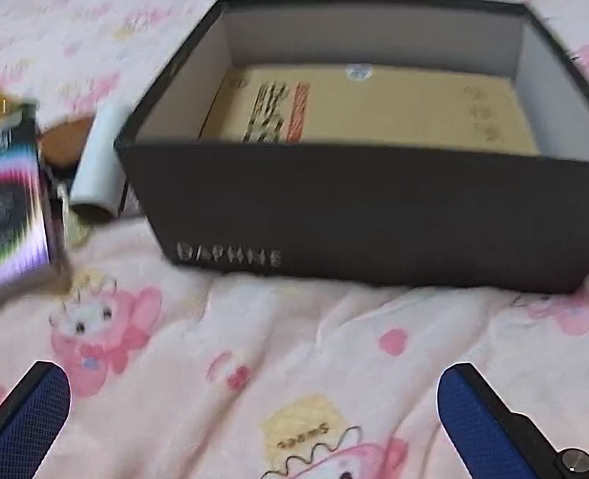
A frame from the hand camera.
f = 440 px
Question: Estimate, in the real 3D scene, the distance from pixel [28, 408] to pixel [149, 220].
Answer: 7.3in

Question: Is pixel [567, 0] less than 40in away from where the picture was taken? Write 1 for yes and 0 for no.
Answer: 1

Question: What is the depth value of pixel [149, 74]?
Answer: 18.4in

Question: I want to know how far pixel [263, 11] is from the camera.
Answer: 14.6in

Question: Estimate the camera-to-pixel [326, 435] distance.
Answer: 8.4in

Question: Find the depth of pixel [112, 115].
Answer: 13.7in

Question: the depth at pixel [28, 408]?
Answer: 3.2in

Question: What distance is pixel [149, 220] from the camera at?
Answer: 10.1in

